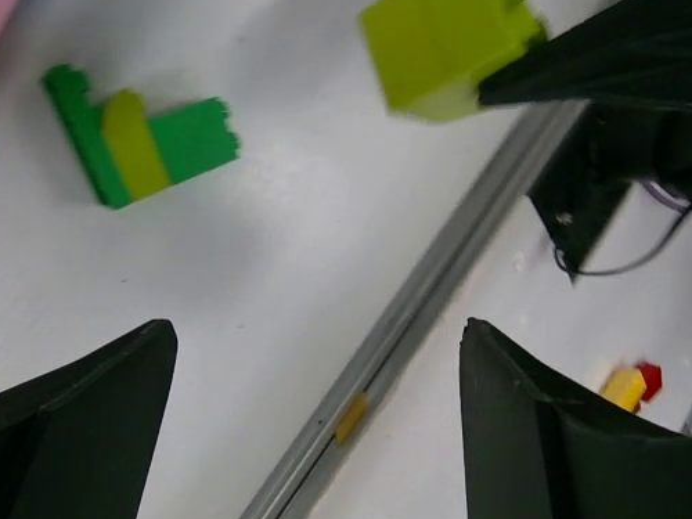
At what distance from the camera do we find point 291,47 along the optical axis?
31.3 centimetres

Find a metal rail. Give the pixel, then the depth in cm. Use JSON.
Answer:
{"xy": [429, 306], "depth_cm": 41.4}

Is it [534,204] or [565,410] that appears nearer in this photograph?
[565,410]

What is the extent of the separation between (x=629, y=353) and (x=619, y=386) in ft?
0.144

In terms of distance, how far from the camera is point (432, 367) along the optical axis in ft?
1.381

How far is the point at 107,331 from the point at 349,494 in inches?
8.57

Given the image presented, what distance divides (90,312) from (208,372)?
0.078 meters

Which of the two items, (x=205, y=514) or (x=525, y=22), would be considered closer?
(x=525, y=22)

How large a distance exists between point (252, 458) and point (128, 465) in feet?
0.789

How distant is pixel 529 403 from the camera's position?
3.58 inches

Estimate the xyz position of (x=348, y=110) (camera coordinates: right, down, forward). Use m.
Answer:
(0.001, -0.093, 0.343)

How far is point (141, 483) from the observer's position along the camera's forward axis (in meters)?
0.125

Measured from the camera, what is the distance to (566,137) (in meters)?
0.472

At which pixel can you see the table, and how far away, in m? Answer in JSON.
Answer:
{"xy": [249, 244], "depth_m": 0.317}

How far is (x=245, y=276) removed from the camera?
0.319 metres

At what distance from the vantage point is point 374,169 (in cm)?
36.3

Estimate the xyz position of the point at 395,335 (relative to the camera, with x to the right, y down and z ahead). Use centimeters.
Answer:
(3.5, 5.6, 39.9)

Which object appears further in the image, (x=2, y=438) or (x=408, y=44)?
(x=408, y=44)

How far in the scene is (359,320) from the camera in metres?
0.377
